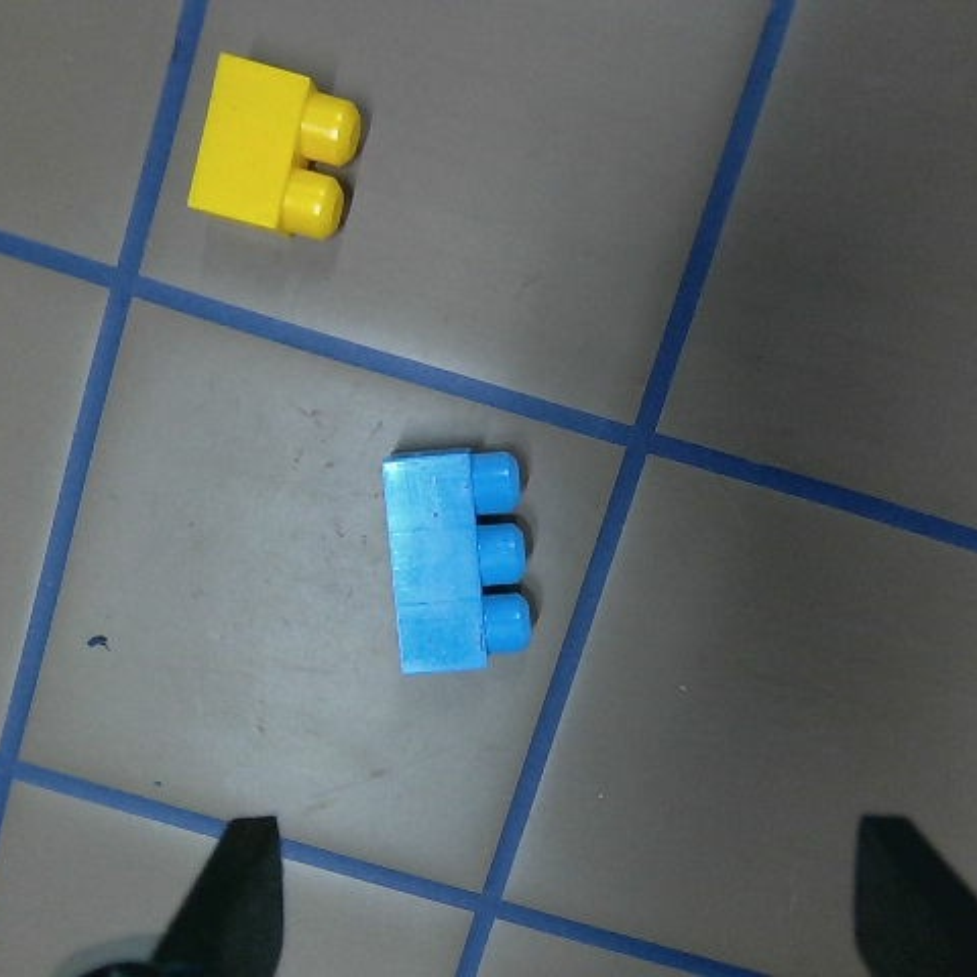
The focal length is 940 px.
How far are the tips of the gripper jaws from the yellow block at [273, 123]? approx 12.6 in
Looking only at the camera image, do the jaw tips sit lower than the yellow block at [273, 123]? yes
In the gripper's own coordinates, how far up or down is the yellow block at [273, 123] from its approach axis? up 7.1 in
